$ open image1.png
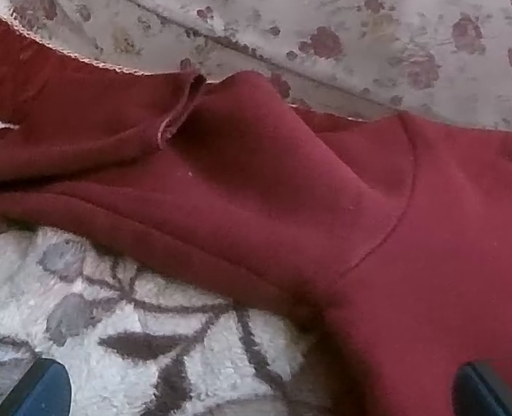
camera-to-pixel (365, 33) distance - 13 in
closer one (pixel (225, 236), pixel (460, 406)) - pixel (460, 406)
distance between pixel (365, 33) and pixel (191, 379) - 11 in
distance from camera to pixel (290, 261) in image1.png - 7 in
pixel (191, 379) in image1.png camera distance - 6 in
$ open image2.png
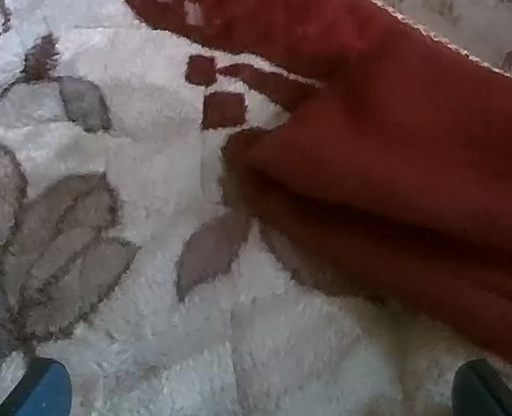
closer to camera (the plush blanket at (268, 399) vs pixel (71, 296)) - the plush blanket at (268, 399)
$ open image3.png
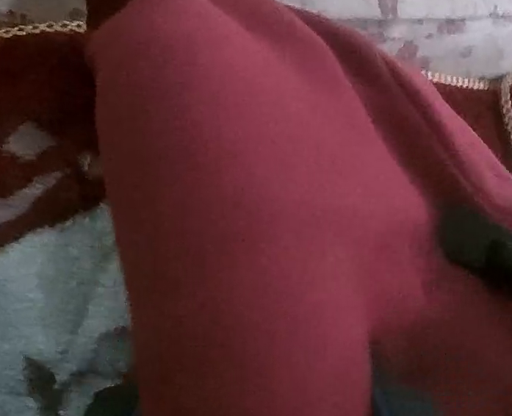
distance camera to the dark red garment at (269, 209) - 4 in
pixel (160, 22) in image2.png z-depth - 8 in
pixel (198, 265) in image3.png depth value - 4 in
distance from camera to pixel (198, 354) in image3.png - 4 in
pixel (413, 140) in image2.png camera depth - 6 in
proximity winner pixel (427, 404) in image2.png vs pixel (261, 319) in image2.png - pixel (427, 404) in image2.png
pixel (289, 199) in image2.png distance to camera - 7 in
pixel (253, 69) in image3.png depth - 5 in
